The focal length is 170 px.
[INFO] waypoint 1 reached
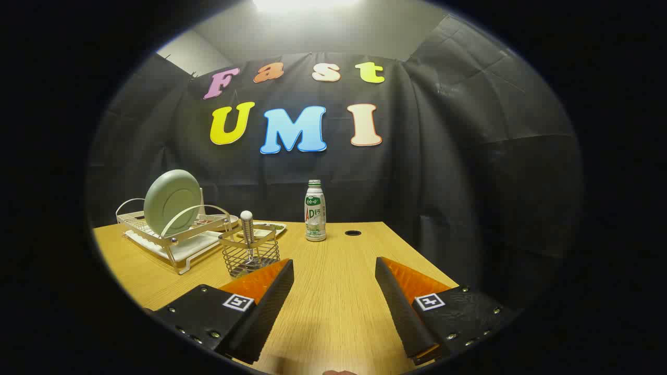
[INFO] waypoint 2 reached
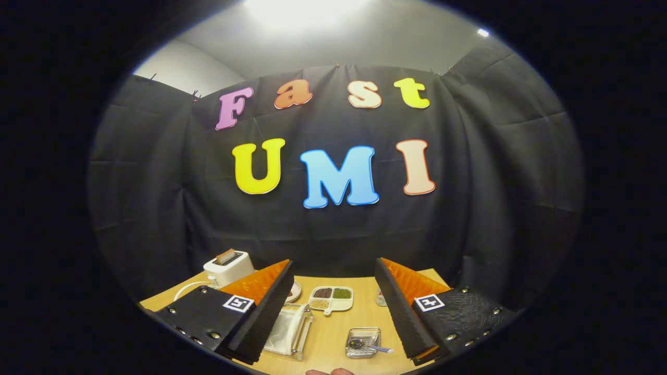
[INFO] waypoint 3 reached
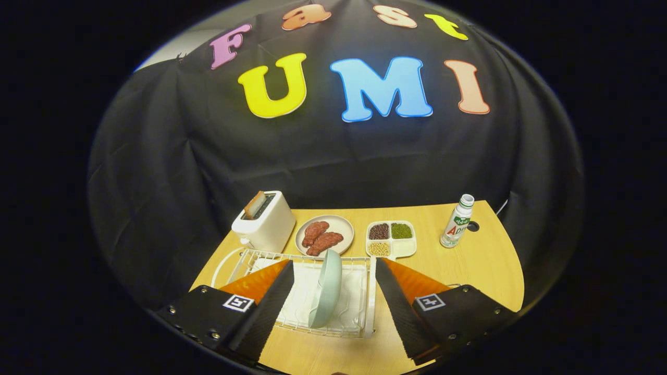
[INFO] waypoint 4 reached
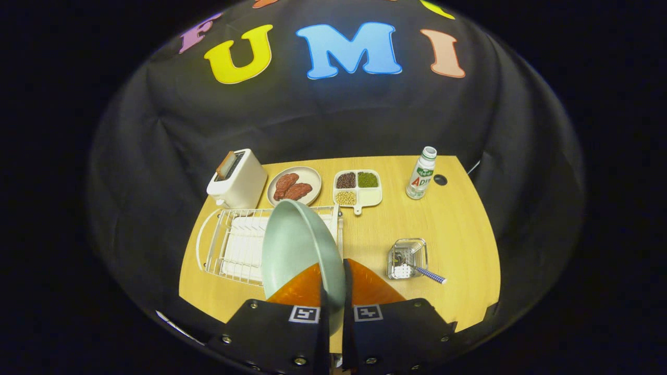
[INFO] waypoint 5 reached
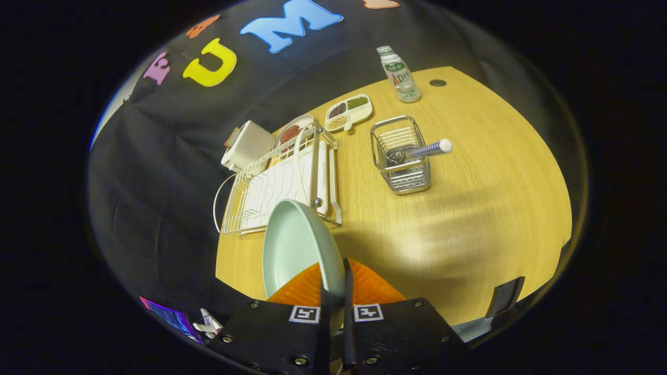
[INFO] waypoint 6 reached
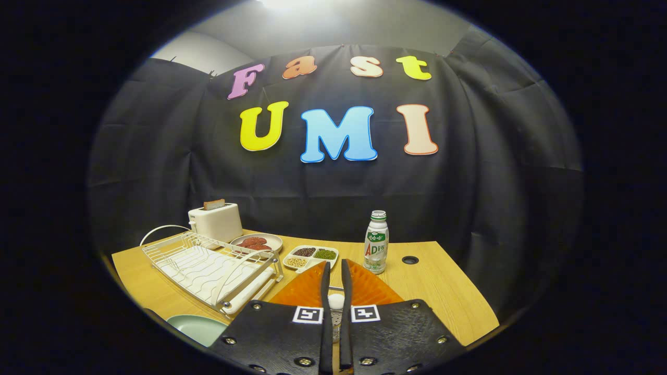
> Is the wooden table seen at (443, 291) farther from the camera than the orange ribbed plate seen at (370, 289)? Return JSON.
{"value": true}
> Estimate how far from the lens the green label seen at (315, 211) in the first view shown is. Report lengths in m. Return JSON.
{"value_m": 0.471}
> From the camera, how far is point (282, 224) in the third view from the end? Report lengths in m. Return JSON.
{"value_m": 0.227}
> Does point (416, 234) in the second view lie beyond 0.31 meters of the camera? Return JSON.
{"value": true}
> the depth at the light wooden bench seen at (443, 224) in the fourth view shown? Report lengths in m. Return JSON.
{"value_m": 0.446}
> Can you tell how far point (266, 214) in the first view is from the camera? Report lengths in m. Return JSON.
{"value_m": 0.807}
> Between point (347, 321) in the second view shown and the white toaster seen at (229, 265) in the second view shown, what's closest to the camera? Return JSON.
{"value": "point (347, 321) in the second view shown"}
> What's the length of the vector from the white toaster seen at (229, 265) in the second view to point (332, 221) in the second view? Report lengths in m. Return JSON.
{"value_m": 0.502}
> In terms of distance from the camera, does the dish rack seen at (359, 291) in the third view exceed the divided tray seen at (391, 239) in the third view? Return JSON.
{"value": false}
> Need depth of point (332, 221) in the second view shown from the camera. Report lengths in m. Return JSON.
{"value_m": 0.777}
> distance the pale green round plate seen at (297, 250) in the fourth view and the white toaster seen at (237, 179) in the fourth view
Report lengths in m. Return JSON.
{"value_m": 0.375}
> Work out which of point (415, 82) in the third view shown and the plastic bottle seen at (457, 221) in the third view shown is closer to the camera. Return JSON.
{"value": "plastic bottle seen at (457, 221) in the third view shown"}
